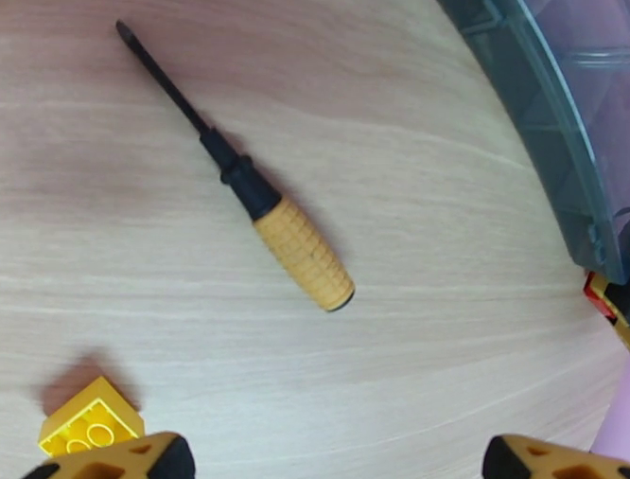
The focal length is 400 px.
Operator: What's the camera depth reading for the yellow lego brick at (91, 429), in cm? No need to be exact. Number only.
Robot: 14
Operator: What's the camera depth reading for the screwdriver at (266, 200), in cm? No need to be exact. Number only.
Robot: 16
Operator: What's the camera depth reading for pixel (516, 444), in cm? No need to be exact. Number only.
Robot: 7
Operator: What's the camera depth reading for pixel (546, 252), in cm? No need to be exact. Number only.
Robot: 27
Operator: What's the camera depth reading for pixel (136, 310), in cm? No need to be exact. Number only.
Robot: 16
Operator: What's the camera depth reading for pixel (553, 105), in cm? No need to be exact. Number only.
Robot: 18
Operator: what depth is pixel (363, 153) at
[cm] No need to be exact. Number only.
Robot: 19
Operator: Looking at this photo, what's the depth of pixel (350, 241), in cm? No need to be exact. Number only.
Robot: 20
